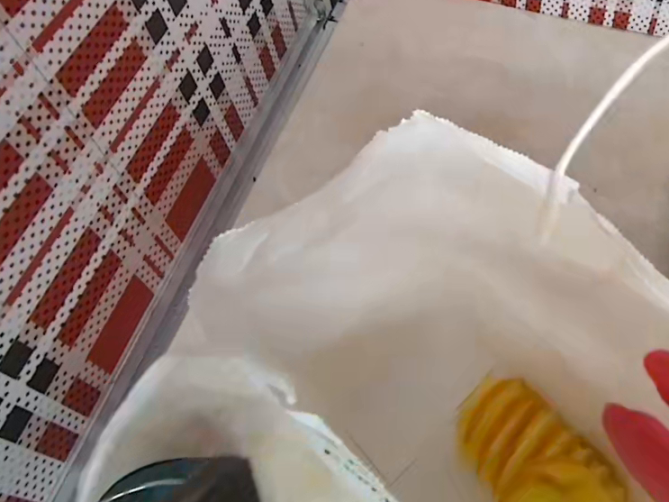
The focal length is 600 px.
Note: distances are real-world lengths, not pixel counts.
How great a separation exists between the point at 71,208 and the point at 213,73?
0.18 m

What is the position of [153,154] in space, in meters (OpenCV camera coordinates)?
(-0.140, -0.079, 0.573)

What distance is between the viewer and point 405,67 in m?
0.65

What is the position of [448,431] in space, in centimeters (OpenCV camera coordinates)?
(9.0, 12.7, 48.6)

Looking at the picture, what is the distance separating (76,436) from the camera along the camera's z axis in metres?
0.59

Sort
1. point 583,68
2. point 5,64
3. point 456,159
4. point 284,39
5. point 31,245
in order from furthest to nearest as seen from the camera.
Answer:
point 284,39
point 583,68
point 31,245
point 5,64
point 456,159

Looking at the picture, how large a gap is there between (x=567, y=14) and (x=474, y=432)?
0.47 meters

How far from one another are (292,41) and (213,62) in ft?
0.51

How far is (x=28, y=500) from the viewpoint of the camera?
0.56 metres

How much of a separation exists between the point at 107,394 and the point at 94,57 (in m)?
0.26

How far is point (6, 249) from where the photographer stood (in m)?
0.47

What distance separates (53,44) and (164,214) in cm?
18.9

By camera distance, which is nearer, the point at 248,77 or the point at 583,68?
the point at 583,68

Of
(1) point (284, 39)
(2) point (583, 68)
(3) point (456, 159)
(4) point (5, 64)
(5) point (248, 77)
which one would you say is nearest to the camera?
(3) point (456, 159)

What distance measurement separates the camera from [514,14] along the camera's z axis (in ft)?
2.14

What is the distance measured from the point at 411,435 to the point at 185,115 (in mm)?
324

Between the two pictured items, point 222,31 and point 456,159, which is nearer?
point 456,159

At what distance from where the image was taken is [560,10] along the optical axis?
0.67 meters

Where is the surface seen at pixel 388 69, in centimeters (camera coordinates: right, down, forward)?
(5.6, -18.0, 64.8)

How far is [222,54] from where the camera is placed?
2.045 ft

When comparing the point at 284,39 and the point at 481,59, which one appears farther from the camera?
the point at 284,39

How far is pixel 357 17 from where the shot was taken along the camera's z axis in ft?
2.26

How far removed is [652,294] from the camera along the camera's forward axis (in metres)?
0.24
